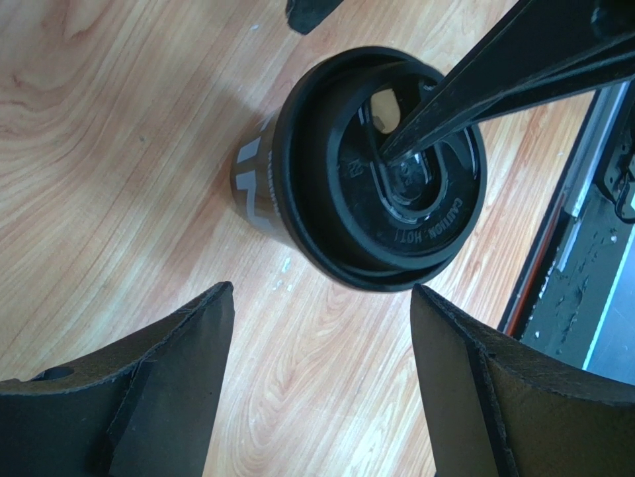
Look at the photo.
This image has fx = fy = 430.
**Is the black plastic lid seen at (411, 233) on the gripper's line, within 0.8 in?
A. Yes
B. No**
B

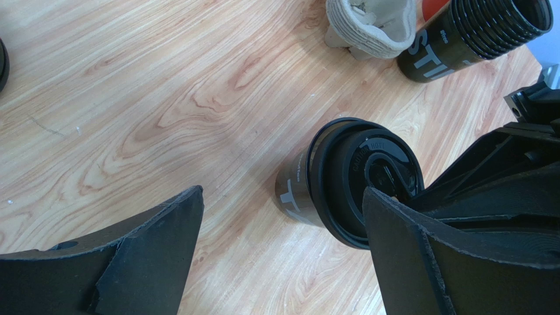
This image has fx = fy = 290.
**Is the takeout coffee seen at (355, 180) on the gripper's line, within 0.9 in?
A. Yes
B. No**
B

